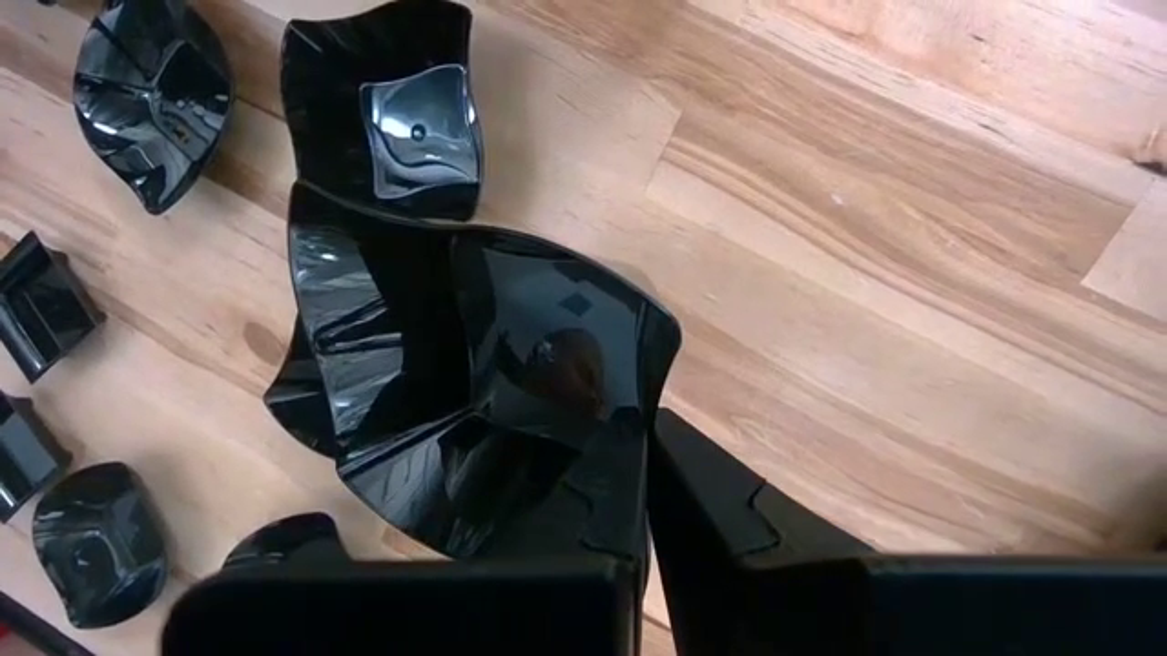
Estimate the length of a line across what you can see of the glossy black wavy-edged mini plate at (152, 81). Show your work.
Physical span ≈ 8.1 cm
Edge pixels: (91, 145), (214, 36)
Apparent span = sqrt((214 - 91)^2 + (145 - 36)^2) = 164 px
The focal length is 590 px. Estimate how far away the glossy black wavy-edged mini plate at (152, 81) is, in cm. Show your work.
Depth = focal length * physical span / apparent span = 590 * 8.1 / 164 = 29.1 cm
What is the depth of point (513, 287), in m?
0.132
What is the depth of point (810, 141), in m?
0.241
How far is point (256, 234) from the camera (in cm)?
30.2
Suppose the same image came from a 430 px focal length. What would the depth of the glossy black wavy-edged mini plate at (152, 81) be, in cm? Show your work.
Depth = focal length * physical span / apparent span = 430 * 8.1 / 164 = 21.2 cm
